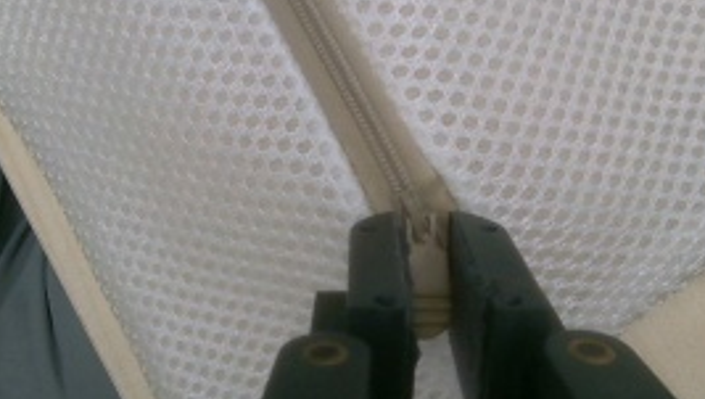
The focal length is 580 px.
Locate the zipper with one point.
(423,249)
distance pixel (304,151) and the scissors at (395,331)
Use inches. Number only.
Not visible
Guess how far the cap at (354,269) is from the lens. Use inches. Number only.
Can't see any cap
